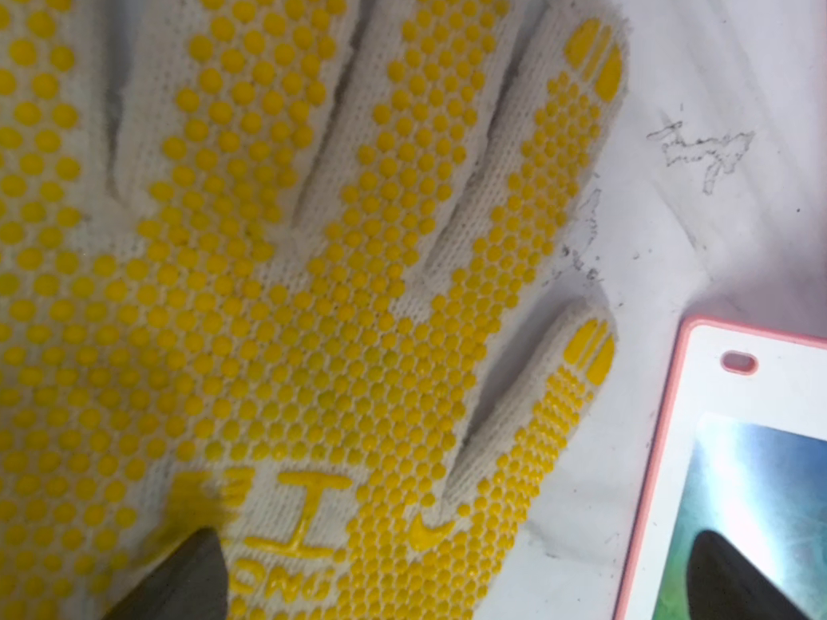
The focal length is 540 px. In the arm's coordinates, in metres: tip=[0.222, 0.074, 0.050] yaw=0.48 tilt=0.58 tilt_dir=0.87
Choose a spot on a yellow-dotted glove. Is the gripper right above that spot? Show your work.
Yellow-dotted glove: at (249, 198)
Going straight down, the gripper lands at: (406, 473)
Error right in the picture ≈ -0.027 m
Error up in the picture ≈ 0.059 m
Picture right, in the arm's axes = (cos(yaw), sin(yaw)) = (cos(0.48), sin(0.48)) = (0.887, 0.462)
Picture up, in the arm's axes = (-sin(yaw), cos(yaw)) = (-0.462, 0.887)
Move = error right * picture right + error up * picture up = -0.027 * (0.887, 0.462) + 0.059 * (-0.462, 0.887) = (-0.051, 0.040) m
New position = tip + move = (0.222, 0.074) + (-0.051, 0.040) = (0.171, 0.114) m
Distance to move = sqrt((-0.051)^2 + 0.040^2) = 0.065 m
Lined up (within 0.02 m)? 0.065 >= 0.02, so no
